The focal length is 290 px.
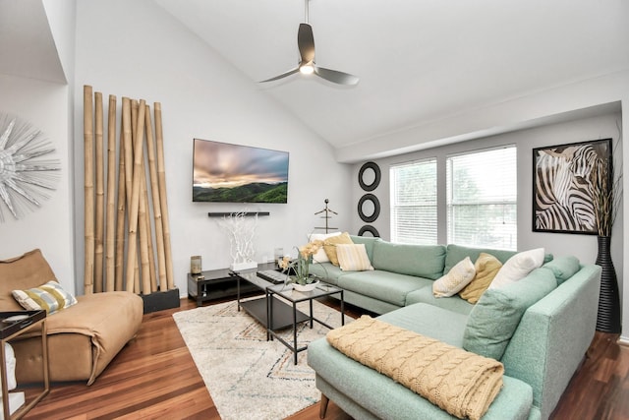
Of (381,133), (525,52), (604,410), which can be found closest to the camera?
(604,410)

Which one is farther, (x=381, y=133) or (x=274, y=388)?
(x=381, y=133)

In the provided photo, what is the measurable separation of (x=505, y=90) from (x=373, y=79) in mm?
1492

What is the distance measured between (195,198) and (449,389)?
145 inches

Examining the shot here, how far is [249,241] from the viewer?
14.8 ft

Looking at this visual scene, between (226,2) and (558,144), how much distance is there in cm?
418

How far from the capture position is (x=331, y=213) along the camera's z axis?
18.4 ft

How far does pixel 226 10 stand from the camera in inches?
138

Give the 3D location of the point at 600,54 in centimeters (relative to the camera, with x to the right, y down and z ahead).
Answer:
(249, -135, 250)

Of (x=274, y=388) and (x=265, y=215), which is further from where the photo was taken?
(x=265, y=215)

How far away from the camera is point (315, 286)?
273 cm

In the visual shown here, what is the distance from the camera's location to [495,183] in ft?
12.5

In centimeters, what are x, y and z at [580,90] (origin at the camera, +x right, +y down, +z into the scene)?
(257, -115, 277)

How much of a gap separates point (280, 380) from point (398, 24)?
11.1 feet

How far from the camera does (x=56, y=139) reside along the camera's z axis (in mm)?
2705

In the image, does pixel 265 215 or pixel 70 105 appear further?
pixel 265 215

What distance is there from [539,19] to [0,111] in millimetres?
4703

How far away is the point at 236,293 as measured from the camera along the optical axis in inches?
155

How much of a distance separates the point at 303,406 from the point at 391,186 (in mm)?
4045

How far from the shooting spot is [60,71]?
2.47 m

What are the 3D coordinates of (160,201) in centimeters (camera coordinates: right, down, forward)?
(-197, -11, 368)

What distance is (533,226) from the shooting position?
11.3ft

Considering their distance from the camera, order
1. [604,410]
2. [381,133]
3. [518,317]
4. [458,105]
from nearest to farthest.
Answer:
1. [518,317]
2. [604,410]
3. [458,105]
4. [381,133]
